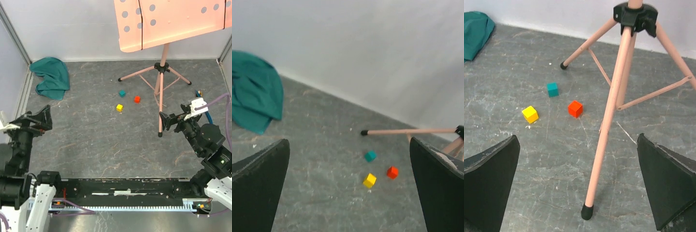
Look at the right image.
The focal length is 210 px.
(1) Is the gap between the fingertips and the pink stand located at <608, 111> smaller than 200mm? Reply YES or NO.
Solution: YES.
